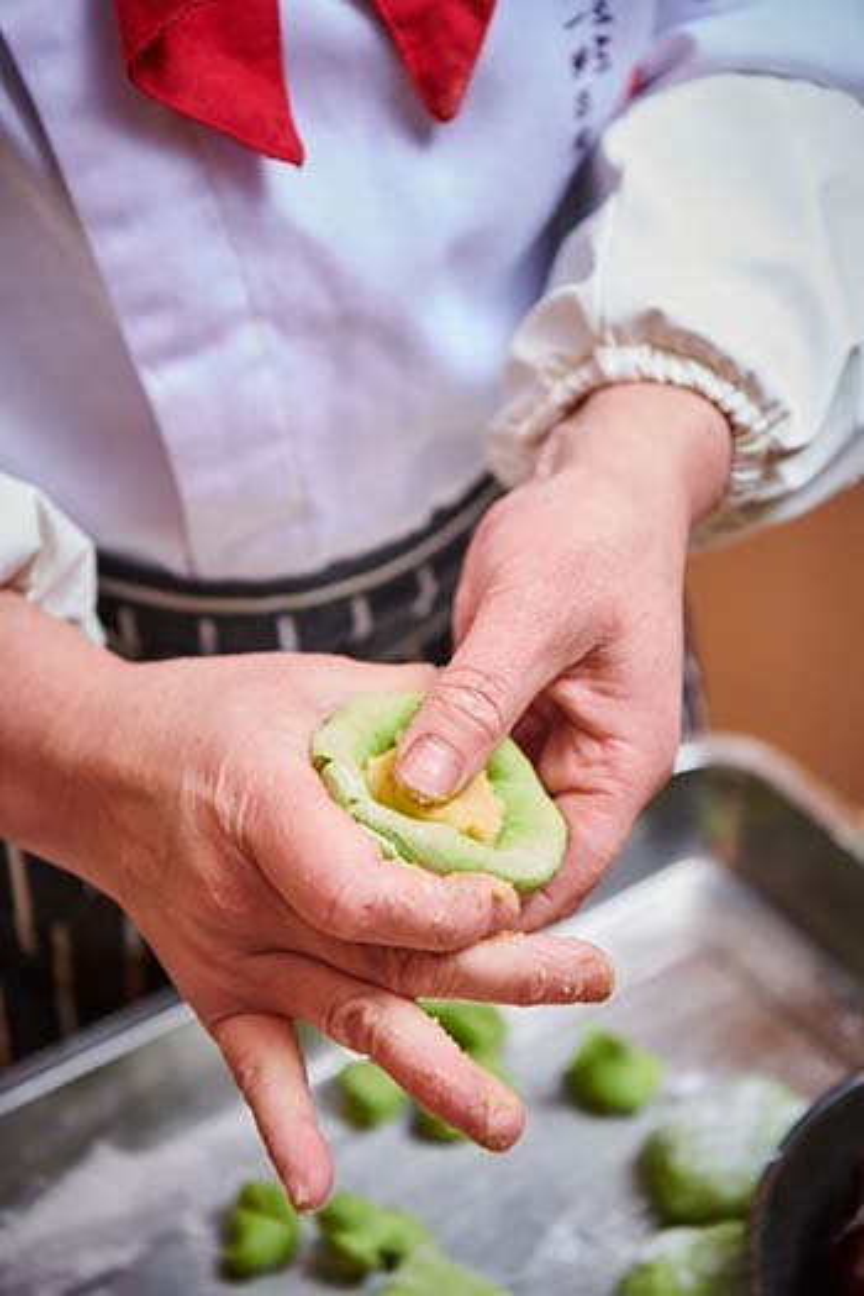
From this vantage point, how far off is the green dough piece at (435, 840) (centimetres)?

roughly 68.2 cm

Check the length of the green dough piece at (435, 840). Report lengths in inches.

roughly 3.1 in

